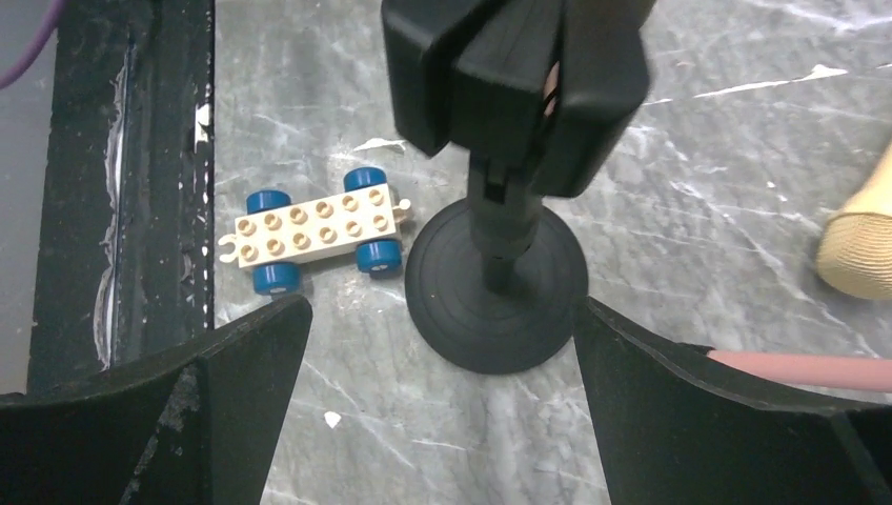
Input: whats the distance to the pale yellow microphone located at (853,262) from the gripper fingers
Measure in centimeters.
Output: roughly 23.0 centimeters
